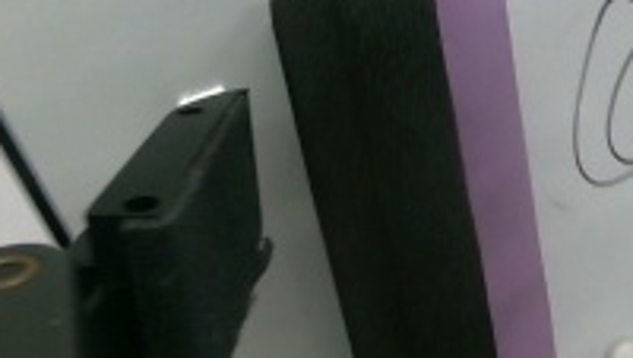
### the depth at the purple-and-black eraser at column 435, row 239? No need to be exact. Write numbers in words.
Twelve centimetres

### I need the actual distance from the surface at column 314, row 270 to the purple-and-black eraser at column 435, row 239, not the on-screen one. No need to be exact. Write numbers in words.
Four centimetres

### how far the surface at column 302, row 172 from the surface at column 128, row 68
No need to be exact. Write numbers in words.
Four centimetres

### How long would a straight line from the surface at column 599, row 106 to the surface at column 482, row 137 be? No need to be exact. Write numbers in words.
Seven centimetres

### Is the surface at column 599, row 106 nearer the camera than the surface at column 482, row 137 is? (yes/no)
No

